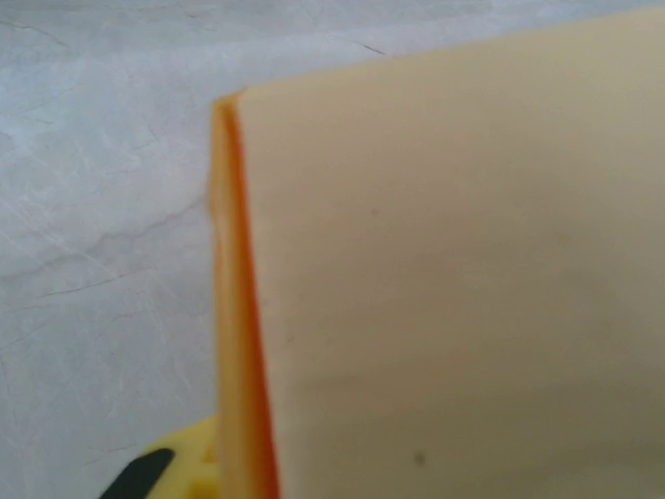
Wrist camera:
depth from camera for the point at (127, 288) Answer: around 14.3 centimetres
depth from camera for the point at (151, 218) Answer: around 15.3 centimetres
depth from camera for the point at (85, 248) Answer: around 15.0 centimetres
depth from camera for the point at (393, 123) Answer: around 13.6 centimetres
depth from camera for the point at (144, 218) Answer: around 15.3 centimetres
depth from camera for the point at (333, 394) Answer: around 10.0 centimetres
